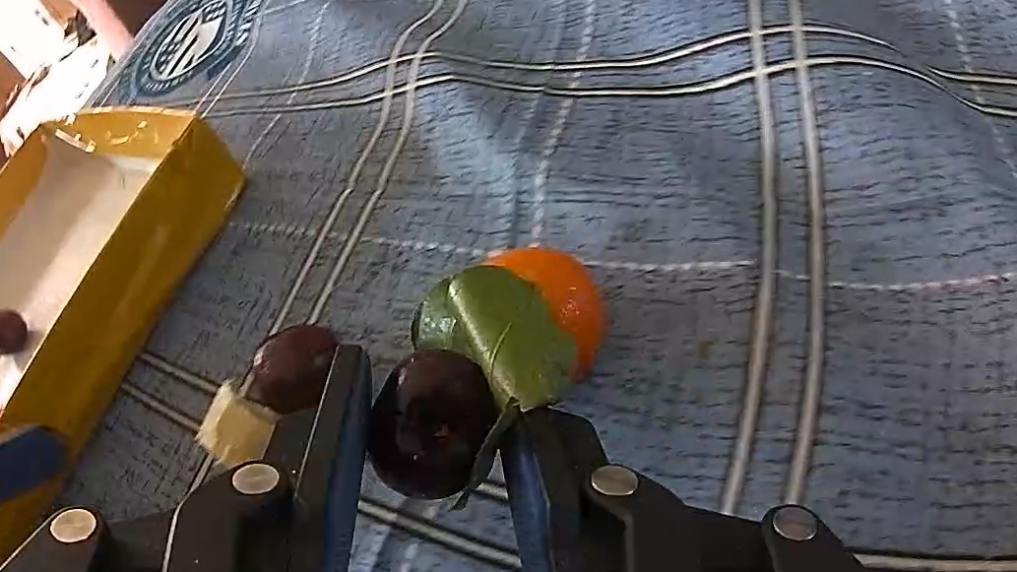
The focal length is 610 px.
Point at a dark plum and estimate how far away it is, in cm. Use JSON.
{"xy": [429, 438], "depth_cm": 10.4}
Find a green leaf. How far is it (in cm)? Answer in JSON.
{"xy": [498, 335], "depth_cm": 11.4}
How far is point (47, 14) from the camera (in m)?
2.731
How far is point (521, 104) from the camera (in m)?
0.213
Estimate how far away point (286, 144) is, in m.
0.274
